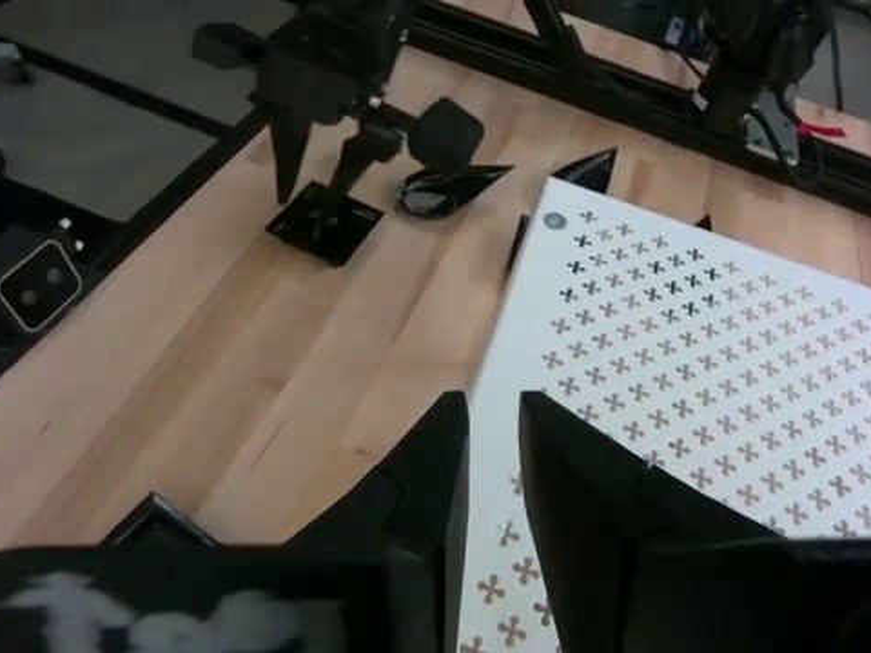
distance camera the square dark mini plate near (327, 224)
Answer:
42.2 centimeters.
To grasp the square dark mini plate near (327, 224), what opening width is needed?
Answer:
6.0 centimeters.
